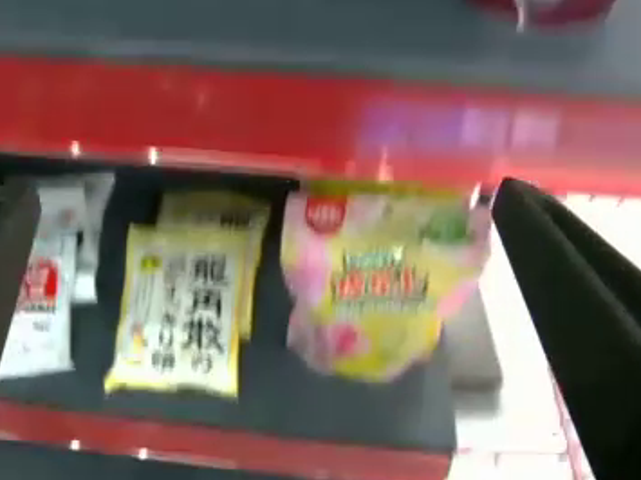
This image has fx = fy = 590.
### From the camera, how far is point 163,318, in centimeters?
60.0 centimeters

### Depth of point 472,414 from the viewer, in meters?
1.120 meters

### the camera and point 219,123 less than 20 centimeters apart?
nope

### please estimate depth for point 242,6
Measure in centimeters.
26.6 centimeters

